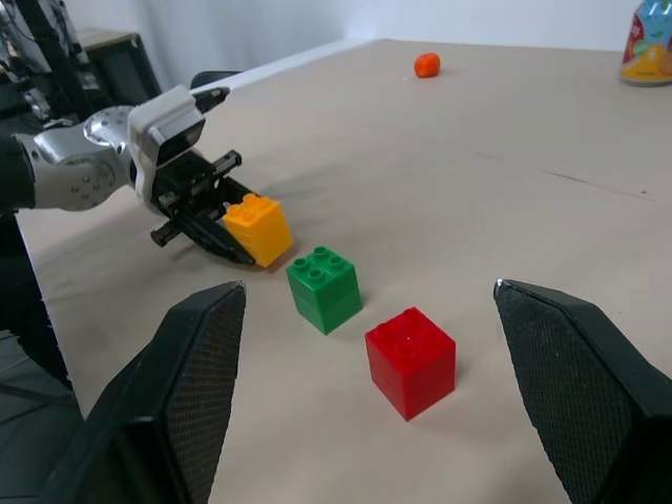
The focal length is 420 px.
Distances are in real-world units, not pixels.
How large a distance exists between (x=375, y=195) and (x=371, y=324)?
0.507ft

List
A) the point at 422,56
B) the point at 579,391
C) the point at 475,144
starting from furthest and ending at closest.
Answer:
the point at 422,56 > the point at 475,144 > the point at 579,391

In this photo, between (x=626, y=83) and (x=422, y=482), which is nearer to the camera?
(x=422, y=482)

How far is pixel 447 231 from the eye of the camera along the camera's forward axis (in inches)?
11.95

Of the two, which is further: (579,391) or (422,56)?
(422,56)

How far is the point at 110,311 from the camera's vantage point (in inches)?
11.64

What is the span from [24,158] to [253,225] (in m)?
0.173

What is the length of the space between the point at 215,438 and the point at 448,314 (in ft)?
0.605

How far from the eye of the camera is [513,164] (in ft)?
1.218

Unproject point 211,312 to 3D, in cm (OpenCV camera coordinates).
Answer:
(-2.2, 1.1, 7.6)

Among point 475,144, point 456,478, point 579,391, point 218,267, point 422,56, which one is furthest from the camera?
point 422,56

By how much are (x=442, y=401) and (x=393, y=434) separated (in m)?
0.028

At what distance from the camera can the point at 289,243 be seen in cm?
30.8

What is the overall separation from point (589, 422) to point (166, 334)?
0.232 ft

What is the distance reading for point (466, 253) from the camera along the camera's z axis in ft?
0.915

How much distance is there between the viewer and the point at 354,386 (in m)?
0.208

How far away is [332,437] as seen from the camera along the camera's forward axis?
188 mm

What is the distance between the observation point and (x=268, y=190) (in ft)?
1.338

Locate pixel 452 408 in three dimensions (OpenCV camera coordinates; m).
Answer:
(0.055, 0.073, 0.189)

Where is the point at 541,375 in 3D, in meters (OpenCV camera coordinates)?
(0.041, 0.025, 0.081)

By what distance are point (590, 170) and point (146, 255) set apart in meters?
0.373

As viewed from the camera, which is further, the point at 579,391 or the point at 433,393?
the point at 433,393

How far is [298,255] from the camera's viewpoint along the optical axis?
31.1cm
